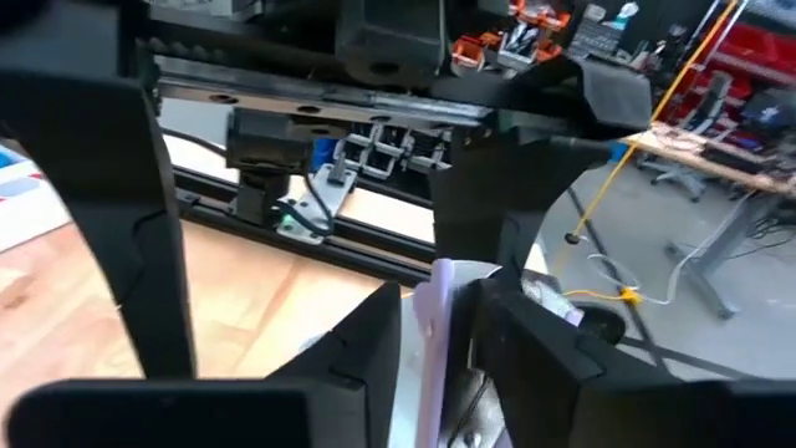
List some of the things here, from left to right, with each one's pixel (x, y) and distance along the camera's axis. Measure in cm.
white container: [30, 208]; 35.4 cm
wooden desk: [253, 305]; 38.2 cm
office chair: [705, 115]; 363.6 cm
red storage bin: [741, 87]; 382.7 cm
red storage bin: [744, 41]; 368.1 cm

